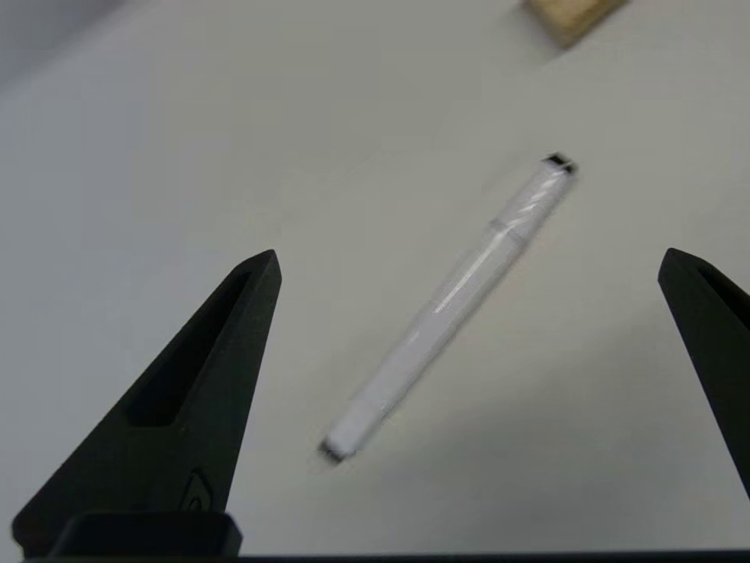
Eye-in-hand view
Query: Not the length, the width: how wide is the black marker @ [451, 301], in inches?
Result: 0.7 in
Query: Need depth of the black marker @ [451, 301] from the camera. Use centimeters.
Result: 21.6 cm
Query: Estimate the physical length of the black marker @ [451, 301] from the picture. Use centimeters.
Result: 16.5 cm
